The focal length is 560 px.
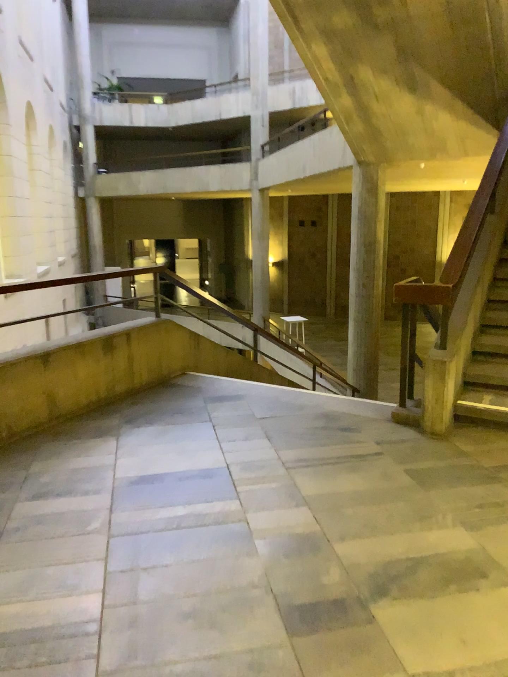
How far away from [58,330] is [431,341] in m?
2.51

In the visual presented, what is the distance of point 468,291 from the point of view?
11.3 feet

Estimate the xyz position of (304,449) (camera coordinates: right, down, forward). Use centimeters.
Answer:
(30, 69, 326)

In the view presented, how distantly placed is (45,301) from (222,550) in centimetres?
215

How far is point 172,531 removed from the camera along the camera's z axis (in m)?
2.42

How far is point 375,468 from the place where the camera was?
9.88 ft

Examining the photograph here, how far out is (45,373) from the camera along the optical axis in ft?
11.9

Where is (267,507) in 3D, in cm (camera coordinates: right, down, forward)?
(7, 82, 261)

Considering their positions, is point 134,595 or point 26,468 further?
point 26,468

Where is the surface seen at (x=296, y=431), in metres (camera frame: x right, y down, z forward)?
(0.27, 0.63, 3.55)

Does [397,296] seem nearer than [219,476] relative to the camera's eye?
No

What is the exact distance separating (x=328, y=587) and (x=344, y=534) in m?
0.36

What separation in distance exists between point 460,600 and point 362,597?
1.12ft

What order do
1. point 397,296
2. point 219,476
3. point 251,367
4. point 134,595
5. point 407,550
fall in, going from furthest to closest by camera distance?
point 251,367, point 397,296, point 219,476, point 407,550, point 134,595

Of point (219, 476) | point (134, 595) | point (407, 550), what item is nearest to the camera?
point (134, 595)

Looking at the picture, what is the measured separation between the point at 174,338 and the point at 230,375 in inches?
22.5

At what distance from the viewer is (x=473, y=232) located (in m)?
3.44

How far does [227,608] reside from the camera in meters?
1.95

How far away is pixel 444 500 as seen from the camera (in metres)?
2.66

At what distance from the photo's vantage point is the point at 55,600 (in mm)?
1991

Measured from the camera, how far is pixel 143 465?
306 centimetres

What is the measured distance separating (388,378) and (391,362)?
0.13 metres
